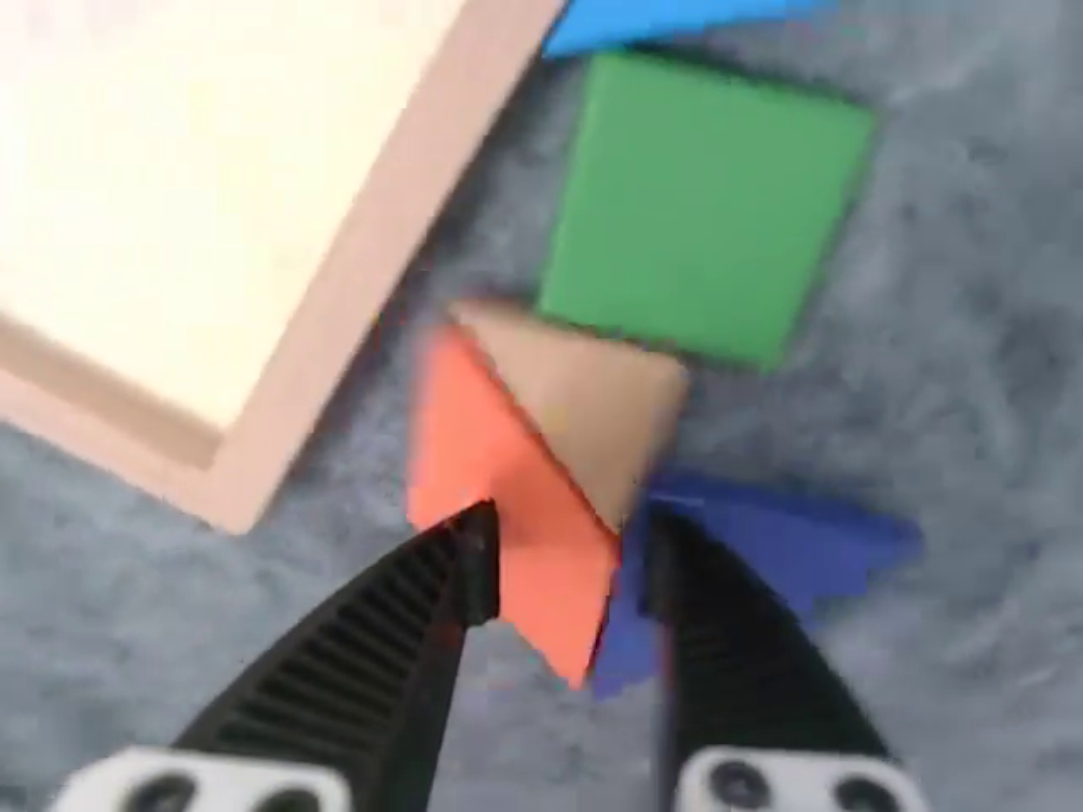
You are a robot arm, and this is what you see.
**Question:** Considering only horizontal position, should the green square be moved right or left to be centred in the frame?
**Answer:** left

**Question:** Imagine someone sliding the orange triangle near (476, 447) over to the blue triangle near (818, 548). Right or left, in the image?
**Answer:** right

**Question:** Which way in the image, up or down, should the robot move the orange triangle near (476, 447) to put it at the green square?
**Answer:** up

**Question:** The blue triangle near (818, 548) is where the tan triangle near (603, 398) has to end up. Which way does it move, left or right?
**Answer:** right

